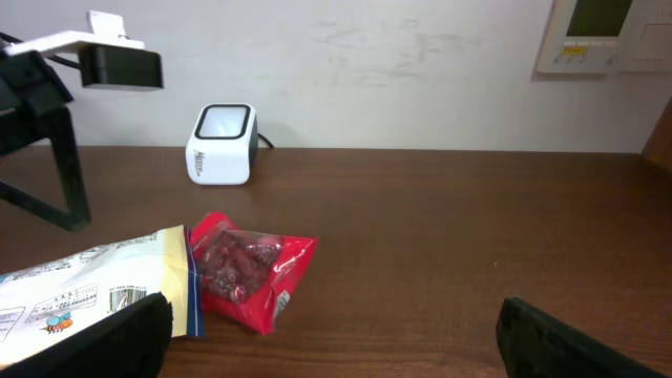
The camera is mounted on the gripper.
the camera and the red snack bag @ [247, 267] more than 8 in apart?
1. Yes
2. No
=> 1
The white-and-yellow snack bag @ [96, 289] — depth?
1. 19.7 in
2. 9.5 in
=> 2
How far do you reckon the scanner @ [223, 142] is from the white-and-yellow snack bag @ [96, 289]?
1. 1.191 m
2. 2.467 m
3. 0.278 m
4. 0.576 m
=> 3
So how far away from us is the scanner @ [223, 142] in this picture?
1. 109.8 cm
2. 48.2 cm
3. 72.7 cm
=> 2
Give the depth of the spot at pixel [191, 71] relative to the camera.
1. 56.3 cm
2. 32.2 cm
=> 1
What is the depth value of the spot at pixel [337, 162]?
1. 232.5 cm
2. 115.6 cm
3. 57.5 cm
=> 3
